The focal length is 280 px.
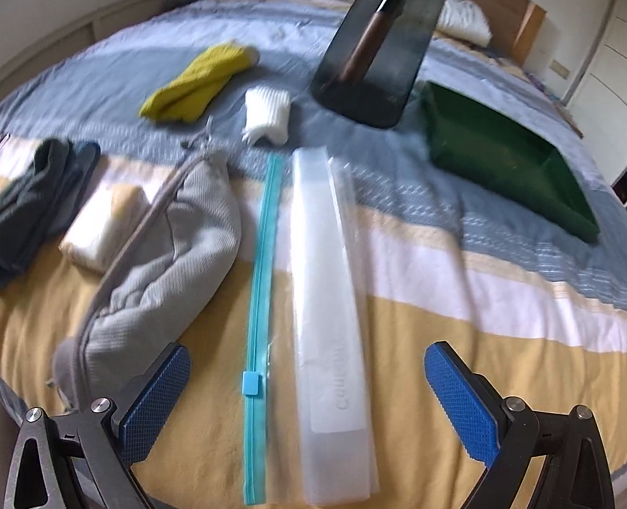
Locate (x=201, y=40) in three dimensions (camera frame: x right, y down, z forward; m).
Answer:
(-0.239, -0.471, 0.474)

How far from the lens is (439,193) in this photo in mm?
251

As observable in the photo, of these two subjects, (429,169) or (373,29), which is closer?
(373,29)

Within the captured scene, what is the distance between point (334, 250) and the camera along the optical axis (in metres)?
0.186

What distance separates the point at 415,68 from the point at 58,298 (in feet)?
1.436

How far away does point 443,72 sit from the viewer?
1.803 ft

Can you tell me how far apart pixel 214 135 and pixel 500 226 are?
0.302 metres

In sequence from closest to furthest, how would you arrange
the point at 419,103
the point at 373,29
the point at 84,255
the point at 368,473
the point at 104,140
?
the point at 368,473 → the point at 84,255 → the point at 373,29 → the point at 104,140 → the point at 419,103

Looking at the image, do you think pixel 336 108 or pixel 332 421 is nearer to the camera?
pixel 332 421

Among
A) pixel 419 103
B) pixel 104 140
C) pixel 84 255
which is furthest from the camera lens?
pixel 419 103

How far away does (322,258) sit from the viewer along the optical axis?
180 millimetres

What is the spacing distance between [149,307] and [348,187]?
0.176m

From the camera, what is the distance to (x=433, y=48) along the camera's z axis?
0.719 meters

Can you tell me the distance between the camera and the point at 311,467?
4.61 inches

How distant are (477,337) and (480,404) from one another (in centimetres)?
12.3

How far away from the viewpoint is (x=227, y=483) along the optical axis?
120mm

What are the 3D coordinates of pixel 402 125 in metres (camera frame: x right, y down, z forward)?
(0.116, -0.167, 0.342)

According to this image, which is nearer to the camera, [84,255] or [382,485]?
[382,485]

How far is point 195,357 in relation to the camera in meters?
0.163

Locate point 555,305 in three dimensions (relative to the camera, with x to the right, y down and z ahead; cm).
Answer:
(21.7, 4.2, 19.1)

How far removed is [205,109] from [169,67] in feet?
0.662

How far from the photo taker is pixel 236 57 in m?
0.327

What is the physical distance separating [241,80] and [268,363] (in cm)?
37.7
